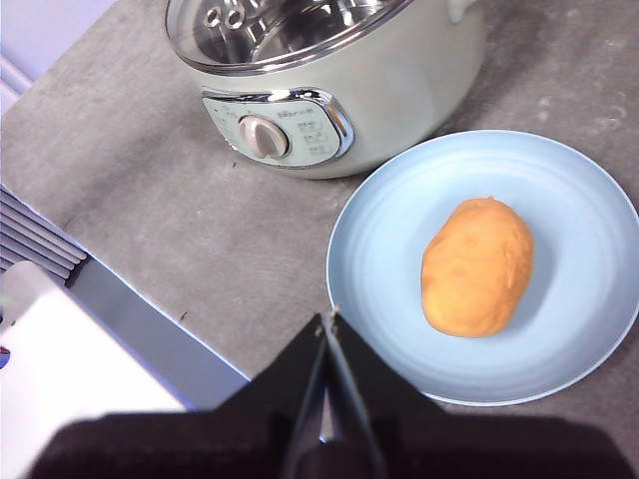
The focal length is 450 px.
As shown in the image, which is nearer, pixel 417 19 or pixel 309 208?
pixel 417 19

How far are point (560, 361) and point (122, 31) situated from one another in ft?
2.45

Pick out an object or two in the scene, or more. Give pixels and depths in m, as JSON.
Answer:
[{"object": "plate", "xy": [569, 200], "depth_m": 0.312}]

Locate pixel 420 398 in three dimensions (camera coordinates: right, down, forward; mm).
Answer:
(18, 30, 85)

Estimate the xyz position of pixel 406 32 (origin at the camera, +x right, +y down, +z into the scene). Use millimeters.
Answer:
(50, -130, 286)

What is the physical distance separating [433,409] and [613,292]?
0.24m

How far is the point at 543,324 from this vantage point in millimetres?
282

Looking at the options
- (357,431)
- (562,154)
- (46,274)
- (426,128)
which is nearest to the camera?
(357,431)

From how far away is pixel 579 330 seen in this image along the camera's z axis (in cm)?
27.3

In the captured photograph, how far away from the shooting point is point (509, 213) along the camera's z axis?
274 mm

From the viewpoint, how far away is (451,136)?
0.35 metres

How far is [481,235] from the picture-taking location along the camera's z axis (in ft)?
0.86

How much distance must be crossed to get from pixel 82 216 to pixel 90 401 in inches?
8.71

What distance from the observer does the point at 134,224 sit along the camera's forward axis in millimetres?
471

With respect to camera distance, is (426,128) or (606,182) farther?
(426,128)

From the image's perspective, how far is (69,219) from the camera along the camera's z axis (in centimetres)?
51.3

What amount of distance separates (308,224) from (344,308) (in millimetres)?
100

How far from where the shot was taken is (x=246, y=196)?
0.43 meters
